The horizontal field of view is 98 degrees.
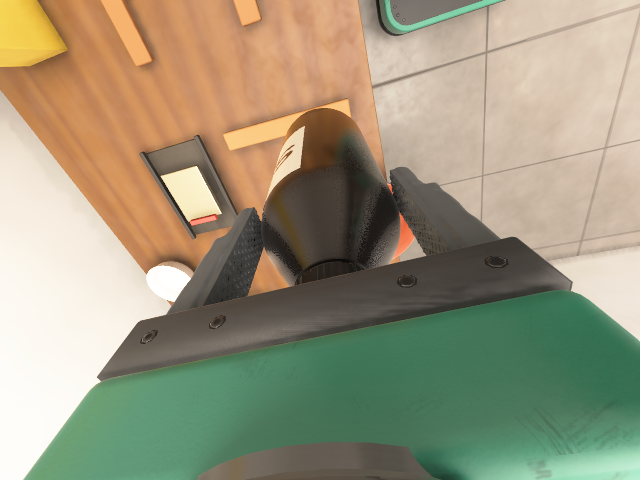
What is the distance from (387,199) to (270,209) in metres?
0.067

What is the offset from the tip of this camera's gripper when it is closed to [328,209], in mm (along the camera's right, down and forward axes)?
(1, 8, -44)

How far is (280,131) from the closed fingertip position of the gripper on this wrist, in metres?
0.335

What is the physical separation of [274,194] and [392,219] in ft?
0.226

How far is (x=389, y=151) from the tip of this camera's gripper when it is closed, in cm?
119.6

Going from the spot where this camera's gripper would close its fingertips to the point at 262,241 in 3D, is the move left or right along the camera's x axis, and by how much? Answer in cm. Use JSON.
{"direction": "left", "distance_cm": 4.1}

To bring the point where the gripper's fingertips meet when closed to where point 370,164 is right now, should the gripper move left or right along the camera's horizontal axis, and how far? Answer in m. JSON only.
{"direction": "right", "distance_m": 0.029}

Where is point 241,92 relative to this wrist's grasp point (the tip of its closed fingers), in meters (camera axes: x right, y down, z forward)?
(-0.130, -0.216, 0.267)

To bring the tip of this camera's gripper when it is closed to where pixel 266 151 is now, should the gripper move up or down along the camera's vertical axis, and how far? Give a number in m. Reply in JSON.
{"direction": "up", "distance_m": 0.136}

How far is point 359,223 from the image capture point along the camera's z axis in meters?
0.139

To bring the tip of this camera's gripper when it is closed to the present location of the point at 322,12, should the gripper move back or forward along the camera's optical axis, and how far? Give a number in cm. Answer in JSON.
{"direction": "forward", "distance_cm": 20.7}

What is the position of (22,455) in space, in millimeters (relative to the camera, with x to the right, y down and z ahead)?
(-472, 342, 443)

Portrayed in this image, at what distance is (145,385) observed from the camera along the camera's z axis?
6.1 cm

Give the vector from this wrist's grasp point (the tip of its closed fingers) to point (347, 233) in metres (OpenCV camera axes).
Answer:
(0.010, 0.020, -0.050)

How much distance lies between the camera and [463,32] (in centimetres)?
102.5

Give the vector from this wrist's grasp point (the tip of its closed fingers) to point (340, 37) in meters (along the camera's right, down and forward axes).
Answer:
(0.027, -0.271, 0.221)

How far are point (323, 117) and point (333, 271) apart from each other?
18.1 cm

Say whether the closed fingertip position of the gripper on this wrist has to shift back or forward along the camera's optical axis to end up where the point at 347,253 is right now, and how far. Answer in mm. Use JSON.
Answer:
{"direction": "back", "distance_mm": 54}

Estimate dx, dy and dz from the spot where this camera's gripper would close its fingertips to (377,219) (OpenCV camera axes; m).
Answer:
(0.027, 0.012, -0.038)

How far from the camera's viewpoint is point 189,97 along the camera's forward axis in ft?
1.509
